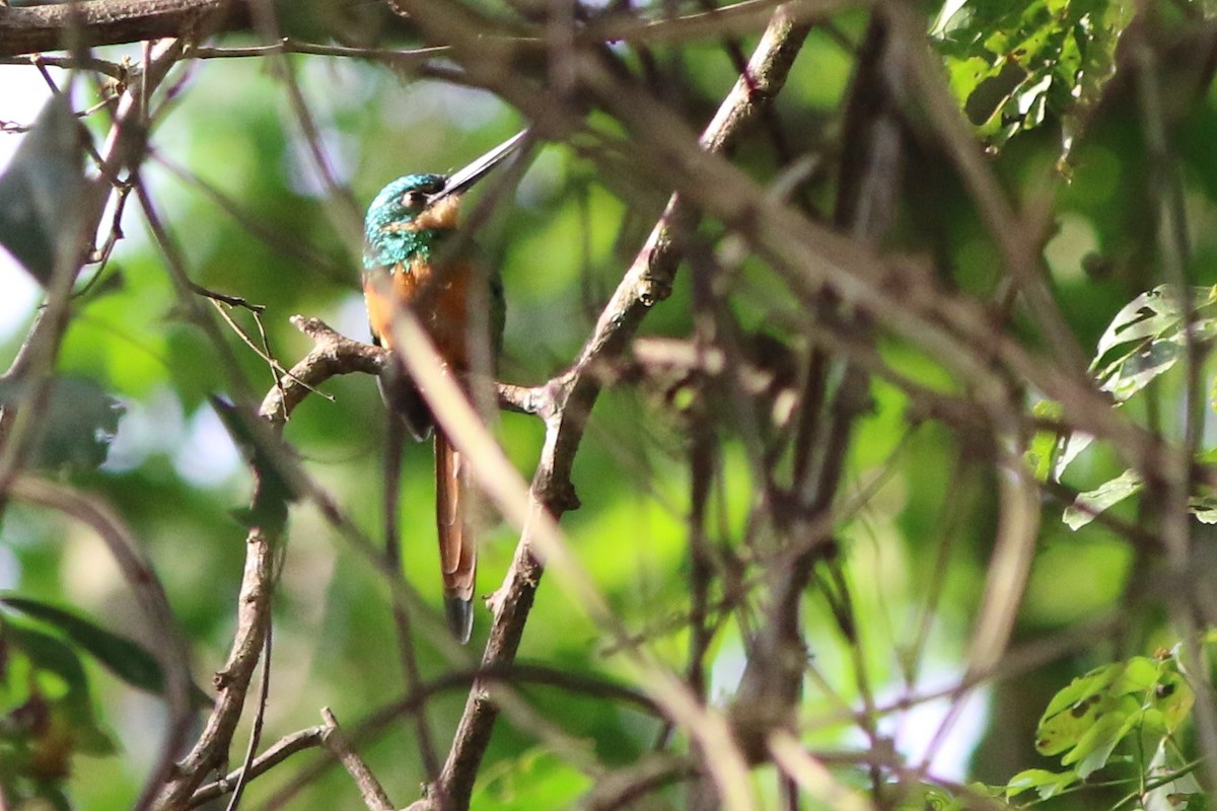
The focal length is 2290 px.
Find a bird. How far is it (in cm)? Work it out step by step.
Pixel: (450, 327)
Opposite edges: (425, 174), (461, 641)
Size in the image = sqrt((461 - 425)^2 + (641 - 174)^2) = 468 px
Real size ≈ 18.5 cm
Distance = focal length * real size / size in the image = 2290 * 18.5 / 468 = 90.5 cm
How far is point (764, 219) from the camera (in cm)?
45.7
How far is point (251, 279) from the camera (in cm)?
116.5
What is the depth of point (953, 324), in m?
0.47
